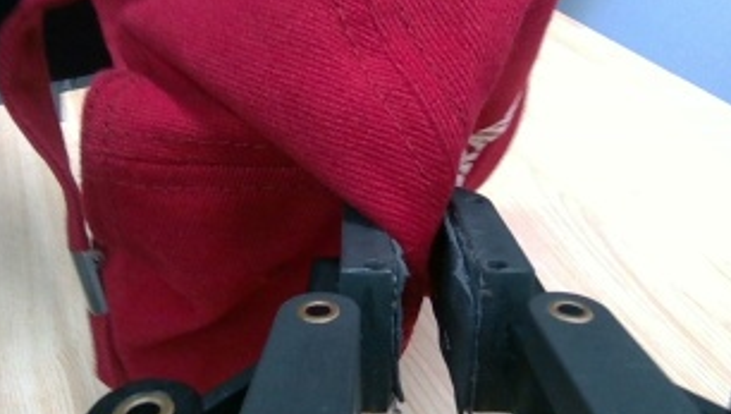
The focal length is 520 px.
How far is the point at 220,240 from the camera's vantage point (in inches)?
3.94

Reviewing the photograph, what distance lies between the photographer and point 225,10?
3.36 inches

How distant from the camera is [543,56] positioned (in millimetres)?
502

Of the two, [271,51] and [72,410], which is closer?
[271,51]

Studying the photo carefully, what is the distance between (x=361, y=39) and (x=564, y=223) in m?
0.285

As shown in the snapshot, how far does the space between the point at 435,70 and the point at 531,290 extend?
0.037 meters

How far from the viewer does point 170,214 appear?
0.097 m

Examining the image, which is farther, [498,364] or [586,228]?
[586,228]

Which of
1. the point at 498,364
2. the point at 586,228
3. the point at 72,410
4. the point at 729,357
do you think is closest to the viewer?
the point at 498,364

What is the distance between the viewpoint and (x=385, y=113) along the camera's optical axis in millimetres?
82

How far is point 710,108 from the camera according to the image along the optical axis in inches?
17.93

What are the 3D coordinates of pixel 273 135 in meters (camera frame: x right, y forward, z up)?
(-0.015, 0.086, 0.012)

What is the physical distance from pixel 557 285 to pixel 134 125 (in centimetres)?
26.1

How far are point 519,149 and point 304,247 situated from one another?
0.314 m

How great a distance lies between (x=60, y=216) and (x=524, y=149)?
1.032ft

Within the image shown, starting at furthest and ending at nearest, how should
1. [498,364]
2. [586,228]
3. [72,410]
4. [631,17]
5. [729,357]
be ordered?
[631,17], [586,228], [729,357], [72,410], [498,364]

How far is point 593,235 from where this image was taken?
327 millimetres

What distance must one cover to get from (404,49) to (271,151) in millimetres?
30

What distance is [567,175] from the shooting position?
0.369 meters

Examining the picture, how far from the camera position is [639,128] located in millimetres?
422

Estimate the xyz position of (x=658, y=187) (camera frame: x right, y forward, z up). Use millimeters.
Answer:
(208, 367, 14)

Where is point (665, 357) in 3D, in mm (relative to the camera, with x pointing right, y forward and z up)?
(154, 266, -77)
